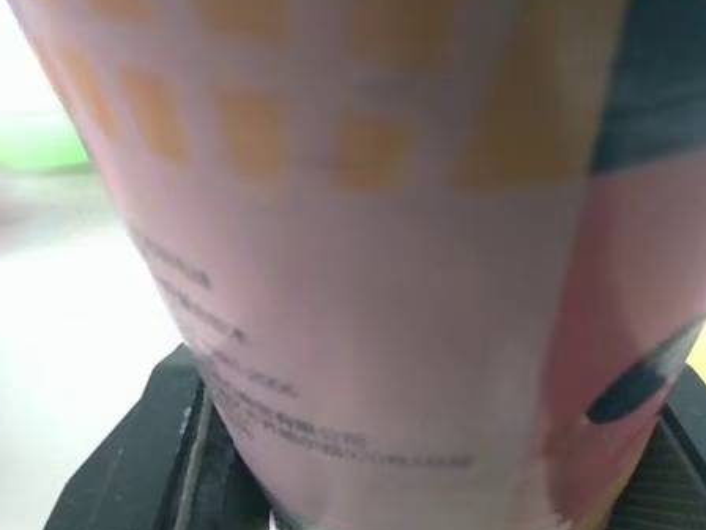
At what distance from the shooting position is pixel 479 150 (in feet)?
0.137

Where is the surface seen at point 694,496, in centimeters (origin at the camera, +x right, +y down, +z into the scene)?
(3.4, 2.3, 6.1)

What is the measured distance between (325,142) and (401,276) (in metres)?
0.012

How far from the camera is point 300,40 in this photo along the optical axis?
39 mm

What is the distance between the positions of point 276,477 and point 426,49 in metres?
0.043

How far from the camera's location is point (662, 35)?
0.039 metres

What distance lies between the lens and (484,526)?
0.058 metres

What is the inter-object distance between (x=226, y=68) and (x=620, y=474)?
5.5 cm

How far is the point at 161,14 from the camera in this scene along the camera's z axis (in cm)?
4.1

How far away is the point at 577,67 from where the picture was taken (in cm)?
3.9

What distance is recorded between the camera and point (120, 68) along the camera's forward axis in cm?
4.5

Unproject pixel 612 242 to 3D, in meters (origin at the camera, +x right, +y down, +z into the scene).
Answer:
(0.020, -0.002, 0.048)

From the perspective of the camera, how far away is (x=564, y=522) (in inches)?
2.49

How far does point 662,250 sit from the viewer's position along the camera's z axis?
0.050 m

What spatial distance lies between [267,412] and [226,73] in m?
0.030

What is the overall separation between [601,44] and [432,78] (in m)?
0.010

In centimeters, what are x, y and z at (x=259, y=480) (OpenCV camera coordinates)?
(-1.0, 2.3, 6.6)
